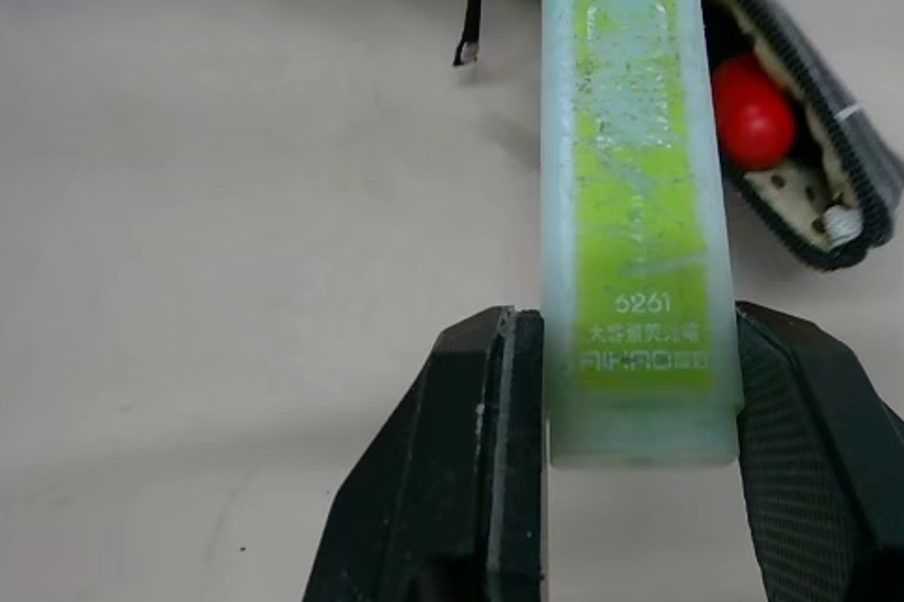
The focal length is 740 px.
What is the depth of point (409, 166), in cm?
21.1
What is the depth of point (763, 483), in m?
0.080
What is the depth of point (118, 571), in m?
0.156
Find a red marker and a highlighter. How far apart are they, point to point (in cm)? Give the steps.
Red marker: pixel (753, 114), depth ≈ 18.4 cm
Highlighter: pixel (638, 159), depth ≈ 9.9 cm
Difference across the image ≈ 4.5 cm
Depth difference = 18.4 − 9.9 = 8.5 cm
Distance = √(difference across the image² + depth difference²) = √(4.5² + 8.5²) = 9.6 cm
